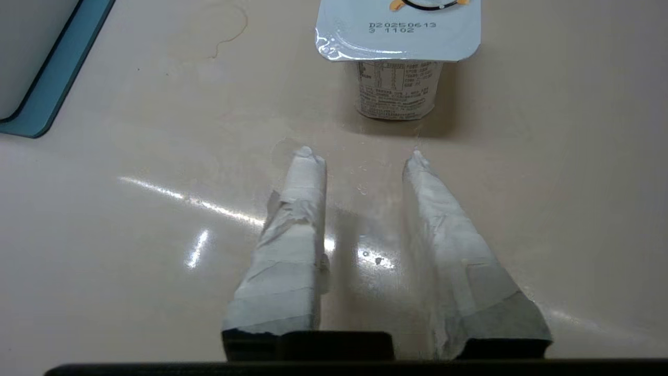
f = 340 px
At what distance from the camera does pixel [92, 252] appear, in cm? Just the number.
18.8
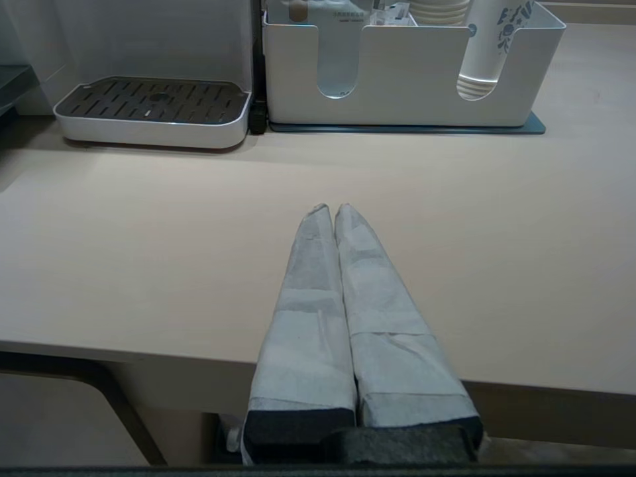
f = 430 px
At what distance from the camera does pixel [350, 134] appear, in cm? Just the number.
46.0
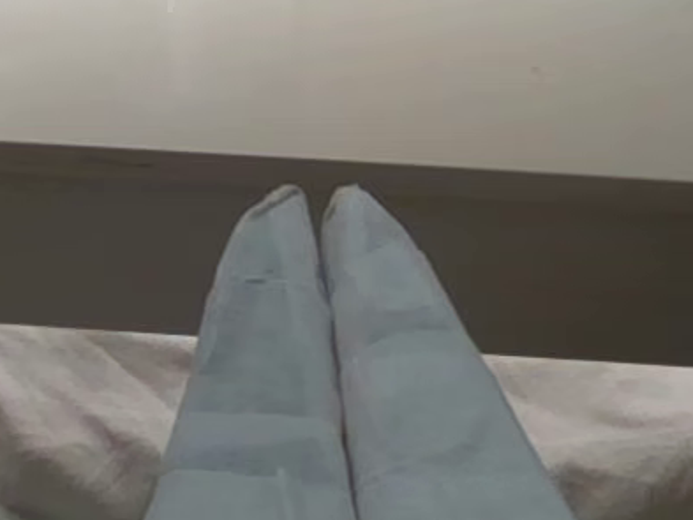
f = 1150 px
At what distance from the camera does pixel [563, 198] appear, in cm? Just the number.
48.1
